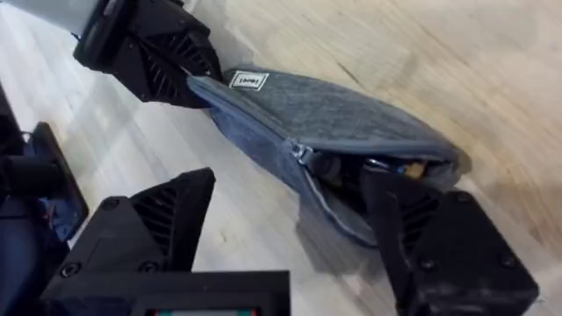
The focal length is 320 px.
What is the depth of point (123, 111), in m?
0.443
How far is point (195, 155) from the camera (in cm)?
37.4
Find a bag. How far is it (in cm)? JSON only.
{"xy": [313, 130], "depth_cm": 22.2}
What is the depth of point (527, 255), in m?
0.221
